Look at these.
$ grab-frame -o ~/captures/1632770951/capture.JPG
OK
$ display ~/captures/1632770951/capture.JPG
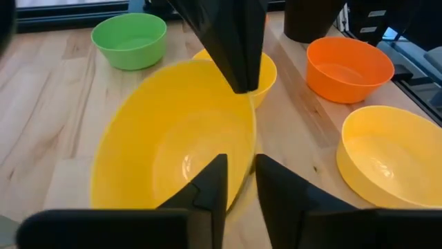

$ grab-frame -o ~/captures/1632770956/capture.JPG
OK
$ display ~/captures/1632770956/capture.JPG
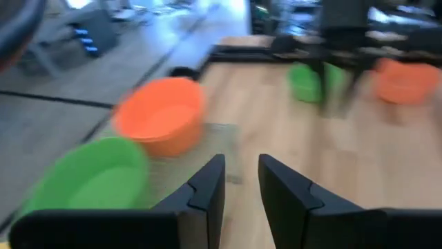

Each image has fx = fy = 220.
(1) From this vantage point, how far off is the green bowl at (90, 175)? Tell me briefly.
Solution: Depth: 26 cm.
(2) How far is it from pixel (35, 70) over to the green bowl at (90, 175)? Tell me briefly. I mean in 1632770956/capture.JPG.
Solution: Roughly 414 cm in a straight line.
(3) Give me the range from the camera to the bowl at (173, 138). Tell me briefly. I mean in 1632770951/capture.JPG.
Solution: 17 cm, roughly.
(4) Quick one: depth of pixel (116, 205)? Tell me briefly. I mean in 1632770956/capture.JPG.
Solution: That's 24 cm.
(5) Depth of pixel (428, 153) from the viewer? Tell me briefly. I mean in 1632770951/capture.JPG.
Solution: 25 cm or so.
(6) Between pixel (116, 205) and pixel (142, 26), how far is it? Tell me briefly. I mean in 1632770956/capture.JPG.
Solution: Somewhere around 438 cm.
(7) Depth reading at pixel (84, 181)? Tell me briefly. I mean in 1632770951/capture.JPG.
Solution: Roughly 25 cm from the viewpoint.
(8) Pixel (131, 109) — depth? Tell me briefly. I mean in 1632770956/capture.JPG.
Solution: It's about 31 cm away.
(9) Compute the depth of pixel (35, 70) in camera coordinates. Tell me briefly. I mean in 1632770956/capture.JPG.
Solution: Roughly 332 cm.
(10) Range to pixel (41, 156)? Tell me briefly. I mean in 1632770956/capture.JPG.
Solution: 189 cm, roughly.
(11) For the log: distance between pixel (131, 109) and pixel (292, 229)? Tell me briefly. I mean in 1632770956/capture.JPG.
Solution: Just about 28 cm.
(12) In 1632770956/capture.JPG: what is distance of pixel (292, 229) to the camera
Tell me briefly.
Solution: That's 7 cm.
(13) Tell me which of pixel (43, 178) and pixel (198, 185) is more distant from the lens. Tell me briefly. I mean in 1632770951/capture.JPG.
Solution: Pixel (43, 178) is further.
